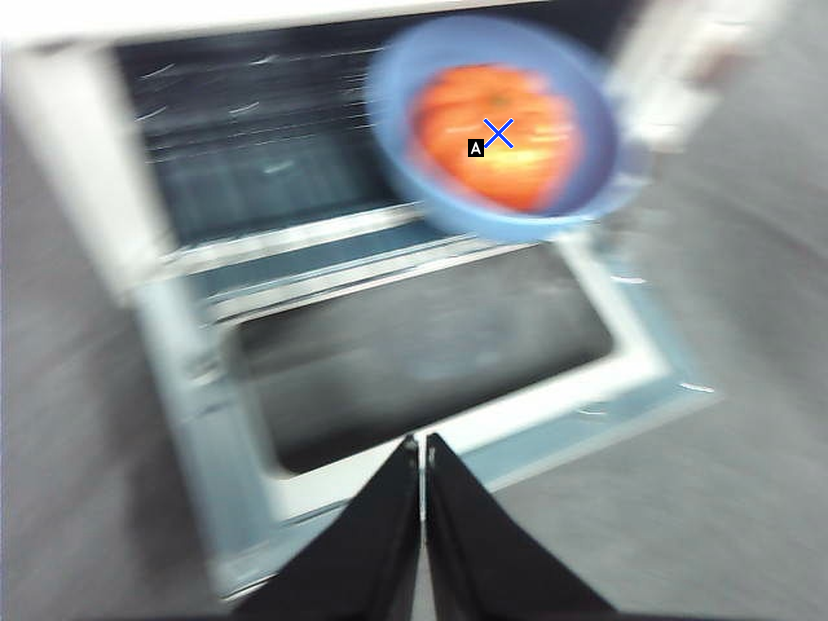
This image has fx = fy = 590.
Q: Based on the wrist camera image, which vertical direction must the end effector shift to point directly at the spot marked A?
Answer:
up
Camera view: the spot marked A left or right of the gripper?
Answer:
right
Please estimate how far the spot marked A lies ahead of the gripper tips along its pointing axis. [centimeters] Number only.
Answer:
21.2
